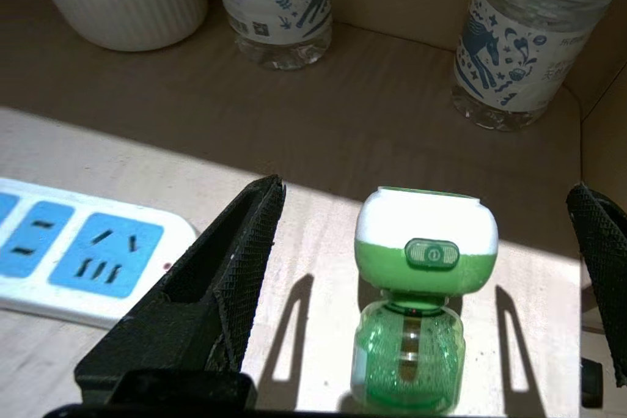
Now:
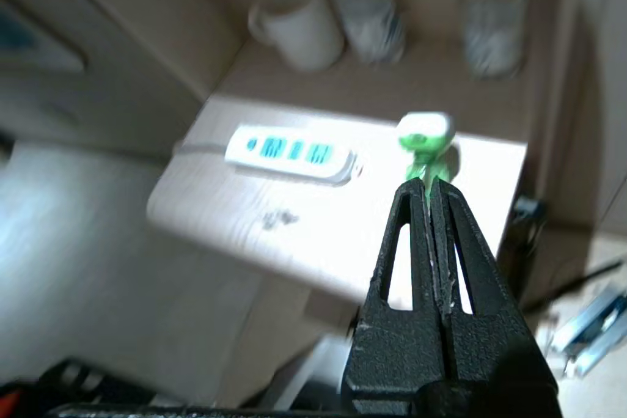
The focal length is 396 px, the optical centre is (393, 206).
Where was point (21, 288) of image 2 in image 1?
out of view
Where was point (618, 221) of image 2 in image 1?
hidden
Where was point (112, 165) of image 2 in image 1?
out of view
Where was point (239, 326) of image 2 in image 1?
out of view
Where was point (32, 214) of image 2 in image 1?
out of view
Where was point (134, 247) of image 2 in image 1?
out of view
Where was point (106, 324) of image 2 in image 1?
out of view
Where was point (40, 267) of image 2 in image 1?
out of view
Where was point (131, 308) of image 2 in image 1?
out of view
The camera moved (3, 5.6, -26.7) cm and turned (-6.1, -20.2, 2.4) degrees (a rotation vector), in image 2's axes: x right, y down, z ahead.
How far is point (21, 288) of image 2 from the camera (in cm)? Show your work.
In image 1: out of view, so can't triangulate
Depth by eye: about 156.6 cm
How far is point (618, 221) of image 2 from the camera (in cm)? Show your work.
In image 1: hidden, so can't triangulate
Depth by eye: about 85.6 cm
